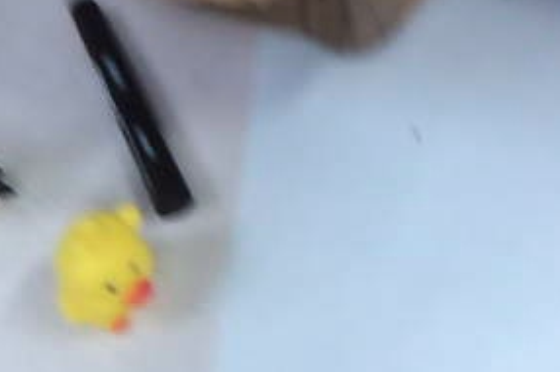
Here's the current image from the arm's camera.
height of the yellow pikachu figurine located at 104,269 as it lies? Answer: 50 mm
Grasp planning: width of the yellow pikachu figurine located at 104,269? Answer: 38 mm
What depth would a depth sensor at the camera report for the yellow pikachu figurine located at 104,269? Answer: 342 mm
